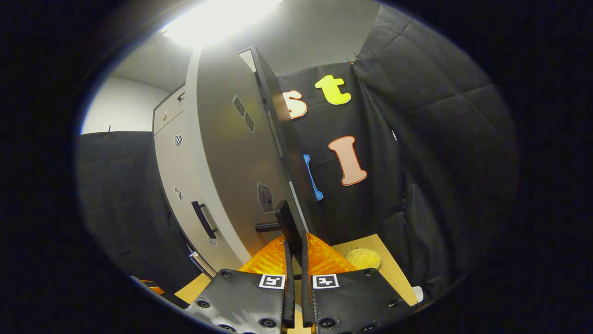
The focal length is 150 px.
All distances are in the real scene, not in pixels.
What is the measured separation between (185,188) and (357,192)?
861 mm

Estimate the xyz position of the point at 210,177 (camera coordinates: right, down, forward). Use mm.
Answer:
(-63, 6, 93)

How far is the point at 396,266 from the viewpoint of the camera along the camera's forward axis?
42.1 cm

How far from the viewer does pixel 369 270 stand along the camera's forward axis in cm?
6.1

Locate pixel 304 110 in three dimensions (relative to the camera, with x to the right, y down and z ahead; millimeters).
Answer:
(38, -422, 844)

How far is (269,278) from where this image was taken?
6.3 centimetres

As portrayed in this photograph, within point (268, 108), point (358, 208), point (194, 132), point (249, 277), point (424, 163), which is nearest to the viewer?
point (249, 277)

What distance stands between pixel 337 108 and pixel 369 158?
412 millimetres

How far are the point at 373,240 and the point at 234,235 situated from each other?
885 mm

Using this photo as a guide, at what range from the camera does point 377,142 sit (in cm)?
81.0

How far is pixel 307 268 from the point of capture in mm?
78

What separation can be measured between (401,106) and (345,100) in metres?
0.389

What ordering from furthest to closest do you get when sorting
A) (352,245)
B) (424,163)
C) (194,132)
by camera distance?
1. (352,245)
2. (424,163)
3. (194,132)

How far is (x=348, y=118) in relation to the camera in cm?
83.4

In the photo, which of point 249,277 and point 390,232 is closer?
point 249,277

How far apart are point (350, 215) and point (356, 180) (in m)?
0.256

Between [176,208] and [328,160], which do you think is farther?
[328,160]

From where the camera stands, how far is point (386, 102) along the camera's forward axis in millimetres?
658

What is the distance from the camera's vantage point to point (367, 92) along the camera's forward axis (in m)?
0.795

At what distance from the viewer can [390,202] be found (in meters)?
0.795

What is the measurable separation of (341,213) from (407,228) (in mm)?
482

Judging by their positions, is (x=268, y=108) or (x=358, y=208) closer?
(x=268, y=108)

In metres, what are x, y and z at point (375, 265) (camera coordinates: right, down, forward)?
(0.334, 0.463, 0.448)
